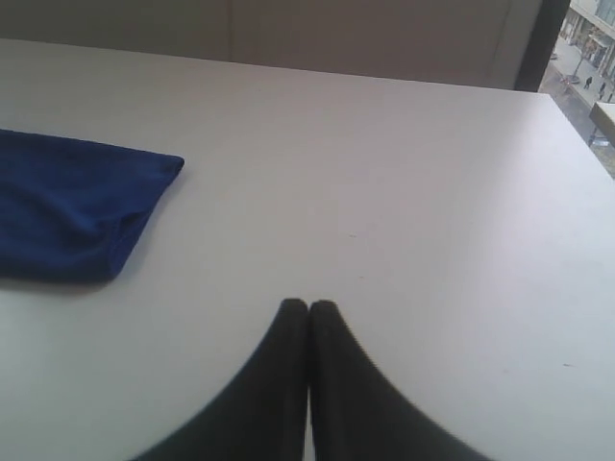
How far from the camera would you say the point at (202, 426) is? Close to 6.5 centimetres.
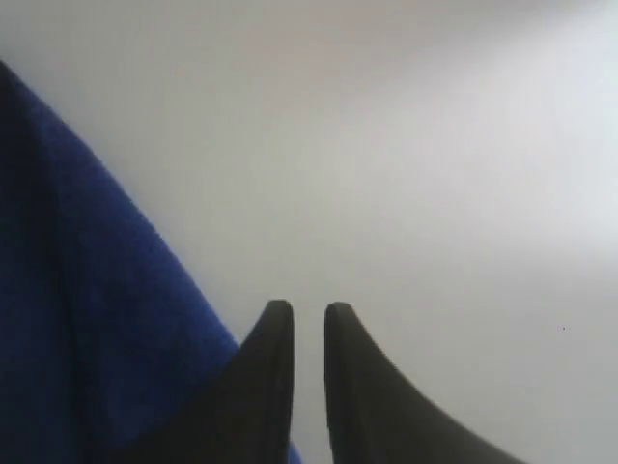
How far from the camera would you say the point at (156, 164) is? Close to 16.2 centimetres.
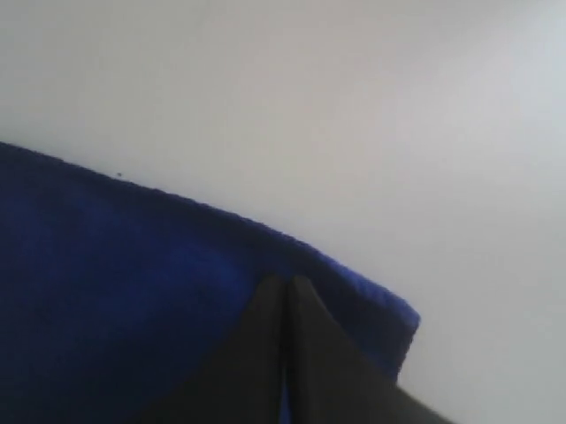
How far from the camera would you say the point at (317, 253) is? Close to 15.3 centimetres.
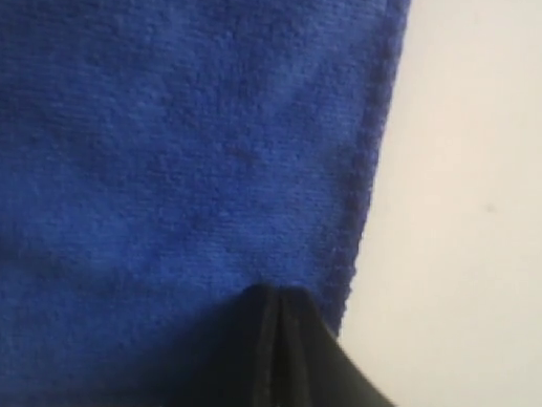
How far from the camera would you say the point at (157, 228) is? Close to 10.6 centimetres.
